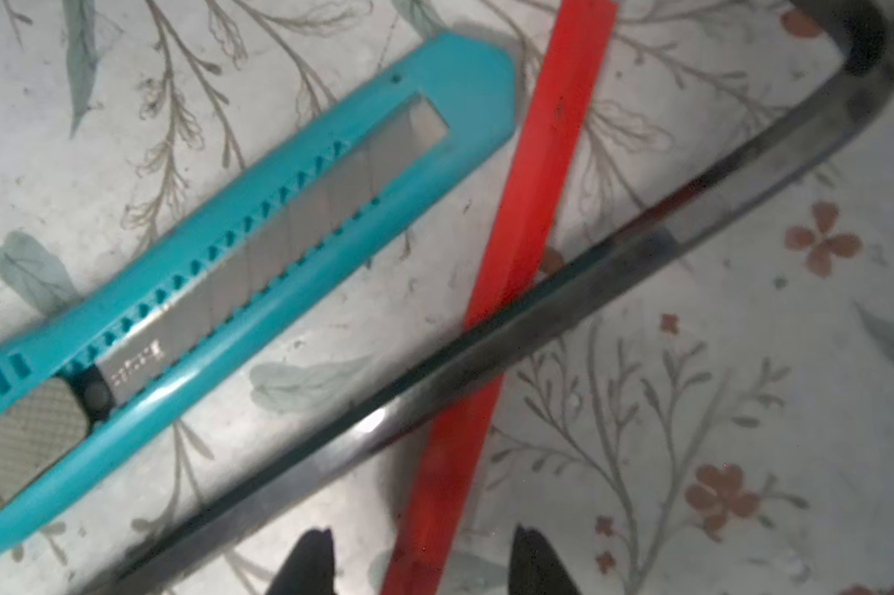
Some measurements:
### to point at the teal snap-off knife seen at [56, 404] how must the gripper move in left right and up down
left: 6.9 cm, then up: 1.2 cm

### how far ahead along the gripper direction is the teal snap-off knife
2.3 cm

